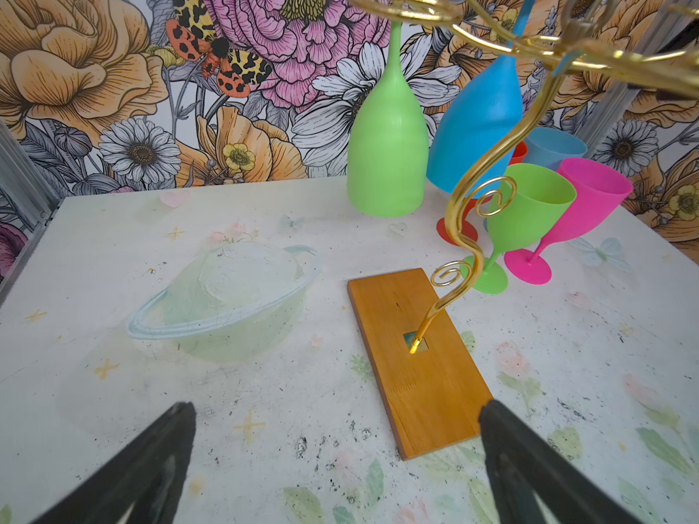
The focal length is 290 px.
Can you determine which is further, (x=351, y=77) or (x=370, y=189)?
(x=351, y=77)

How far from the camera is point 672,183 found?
2.081 ft

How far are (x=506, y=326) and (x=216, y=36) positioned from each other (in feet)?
1.930

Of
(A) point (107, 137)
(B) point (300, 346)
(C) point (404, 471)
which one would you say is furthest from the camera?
(A) point (107, 137)

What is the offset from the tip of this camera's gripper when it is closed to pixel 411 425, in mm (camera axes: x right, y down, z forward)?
(69, 112, 222)

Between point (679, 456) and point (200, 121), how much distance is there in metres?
0.781

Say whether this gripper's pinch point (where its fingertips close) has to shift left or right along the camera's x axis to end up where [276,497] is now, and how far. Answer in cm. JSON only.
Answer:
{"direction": "left", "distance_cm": 6.6}

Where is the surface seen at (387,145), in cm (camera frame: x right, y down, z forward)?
(3.2, -9.4, 25.2)

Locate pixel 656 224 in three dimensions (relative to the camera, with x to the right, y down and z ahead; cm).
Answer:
(66.8, -7.8, 66.8)

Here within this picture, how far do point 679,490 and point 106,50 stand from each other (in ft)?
2.844

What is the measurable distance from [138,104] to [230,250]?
0.274 metres

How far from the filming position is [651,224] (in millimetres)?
677

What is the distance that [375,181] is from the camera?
0.894 feet

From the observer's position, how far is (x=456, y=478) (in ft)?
1.019

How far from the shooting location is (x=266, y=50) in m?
0.461

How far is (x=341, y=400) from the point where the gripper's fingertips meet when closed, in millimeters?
269

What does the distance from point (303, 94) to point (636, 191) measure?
0.770m

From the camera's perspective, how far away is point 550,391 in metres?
0.378

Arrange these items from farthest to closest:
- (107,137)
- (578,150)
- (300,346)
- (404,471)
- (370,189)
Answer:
(107,137) > (578,150) > (300,346) > (404,471) > (370,189)

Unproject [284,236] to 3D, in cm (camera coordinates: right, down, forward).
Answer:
(-11.4, -4.3, 50.4)

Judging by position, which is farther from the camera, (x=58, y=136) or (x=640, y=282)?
(x=640, y=282)

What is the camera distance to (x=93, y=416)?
308mm

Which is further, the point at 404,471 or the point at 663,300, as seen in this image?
the point at 663,300

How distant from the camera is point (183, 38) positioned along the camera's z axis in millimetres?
423

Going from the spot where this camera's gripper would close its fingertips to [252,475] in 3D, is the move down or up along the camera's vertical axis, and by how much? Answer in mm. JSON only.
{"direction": "down", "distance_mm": 148}

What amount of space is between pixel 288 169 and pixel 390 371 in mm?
442

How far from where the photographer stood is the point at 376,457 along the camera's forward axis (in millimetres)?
314
